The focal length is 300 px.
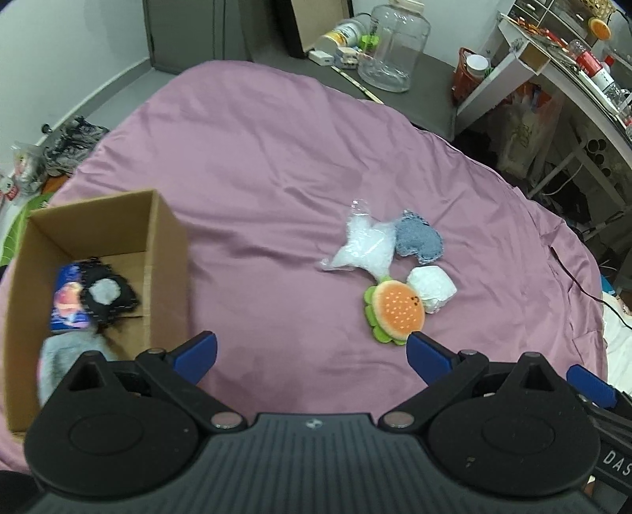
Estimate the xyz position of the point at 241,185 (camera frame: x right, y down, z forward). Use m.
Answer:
(-0.080, -0.088, 0.315)

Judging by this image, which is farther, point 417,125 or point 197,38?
point 197,38

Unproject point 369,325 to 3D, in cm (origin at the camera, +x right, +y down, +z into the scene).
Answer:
(5.2, 5.8, 26.9)

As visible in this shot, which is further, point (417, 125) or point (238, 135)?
point (417, 125)

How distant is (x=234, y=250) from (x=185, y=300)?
0.072 meters

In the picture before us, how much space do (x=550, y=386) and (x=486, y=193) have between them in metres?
0.361

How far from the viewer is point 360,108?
394 mm

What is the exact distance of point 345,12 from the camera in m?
0.610

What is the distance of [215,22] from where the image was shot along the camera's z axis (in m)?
0.814

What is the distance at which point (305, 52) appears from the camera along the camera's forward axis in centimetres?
51.9

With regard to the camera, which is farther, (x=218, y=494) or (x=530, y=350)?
(x=530, y=350)

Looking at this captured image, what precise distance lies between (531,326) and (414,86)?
52.4 centimetres

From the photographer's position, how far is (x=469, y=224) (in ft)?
1.086

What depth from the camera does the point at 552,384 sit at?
62mm

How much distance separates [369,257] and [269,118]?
236 mm

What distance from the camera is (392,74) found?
18.73 inches

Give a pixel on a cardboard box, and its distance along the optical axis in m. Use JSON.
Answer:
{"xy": [166, 253], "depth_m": 0.203}

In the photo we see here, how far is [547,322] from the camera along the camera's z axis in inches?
11.87
